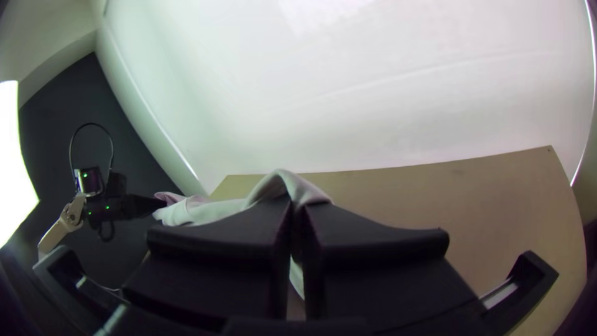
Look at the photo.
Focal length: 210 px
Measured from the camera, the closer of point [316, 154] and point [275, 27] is point [275, 27].
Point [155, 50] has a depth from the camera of 26 inches.
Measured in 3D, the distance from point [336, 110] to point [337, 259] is 20 inches.
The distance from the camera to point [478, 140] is 15 inches.
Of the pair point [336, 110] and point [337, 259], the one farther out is point [336, 110].
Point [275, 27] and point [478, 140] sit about 23 inches from each other.
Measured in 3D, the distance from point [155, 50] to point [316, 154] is 30 inches.
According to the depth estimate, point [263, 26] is 19 inches from the camera.
